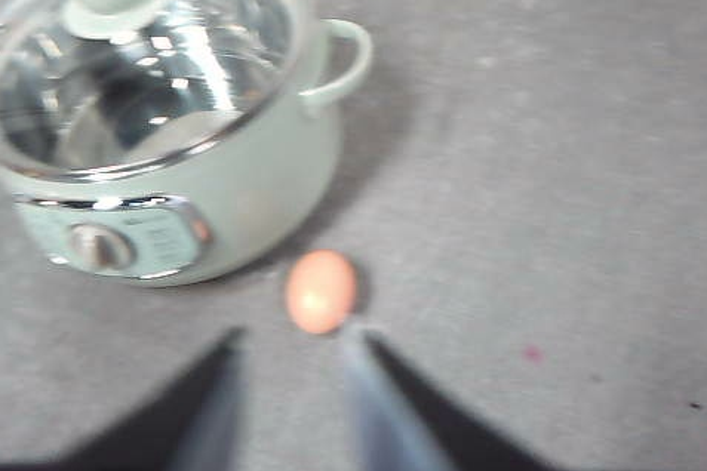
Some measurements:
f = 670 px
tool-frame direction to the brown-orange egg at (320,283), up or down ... down
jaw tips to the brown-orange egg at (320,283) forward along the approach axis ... 26 cm
